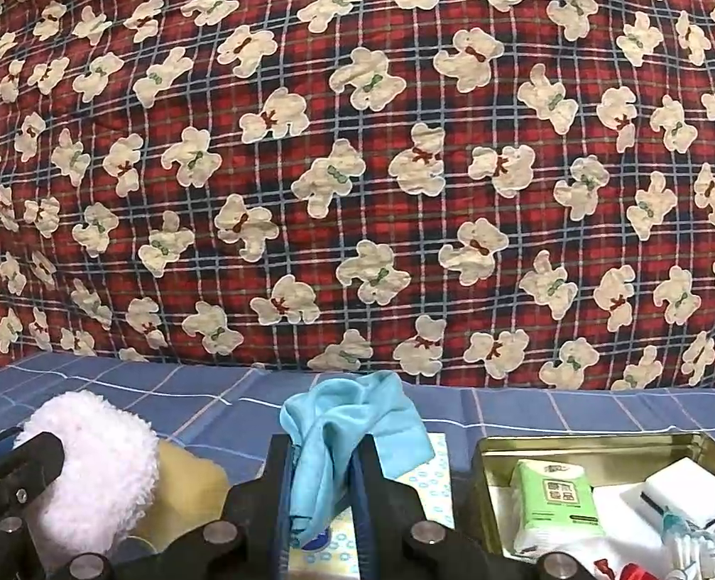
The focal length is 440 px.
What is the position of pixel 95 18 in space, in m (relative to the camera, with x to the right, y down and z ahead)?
(-0.353, -0.400, 0.447)

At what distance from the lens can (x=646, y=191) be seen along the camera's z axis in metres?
0.424

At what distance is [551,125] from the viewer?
41.6 cm

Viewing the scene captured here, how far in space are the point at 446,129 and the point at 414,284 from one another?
0.552ft

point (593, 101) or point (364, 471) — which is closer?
point (364, 471)

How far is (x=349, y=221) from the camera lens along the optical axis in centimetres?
45.2

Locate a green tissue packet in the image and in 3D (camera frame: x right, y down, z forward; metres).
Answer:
[554, 500], at (0.116, 0.116, 0.210)

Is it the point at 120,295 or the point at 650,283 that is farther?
the point at 120,295

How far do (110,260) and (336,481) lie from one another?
0.484 meters

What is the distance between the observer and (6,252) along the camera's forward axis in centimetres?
53.6

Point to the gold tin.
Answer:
(590,447)

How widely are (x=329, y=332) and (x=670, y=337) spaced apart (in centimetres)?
43.1

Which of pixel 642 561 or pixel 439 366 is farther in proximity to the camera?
pixel 439 366

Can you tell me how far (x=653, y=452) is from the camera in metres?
0.253

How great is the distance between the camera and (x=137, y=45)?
440 mm

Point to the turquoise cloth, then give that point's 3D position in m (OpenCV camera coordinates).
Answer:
(348, 422), at (-0.002, 0.036, 0.115)

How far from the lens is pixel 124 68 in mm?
438

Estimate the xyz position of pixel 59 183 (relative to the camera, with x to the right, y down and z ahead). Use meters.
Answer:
(-0.386, -0.152, 0.468)

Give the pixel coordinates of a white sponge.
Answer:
(689, 496)

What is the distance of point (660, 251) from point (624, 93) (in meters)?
0.189

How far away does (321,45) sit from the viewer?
0.413m
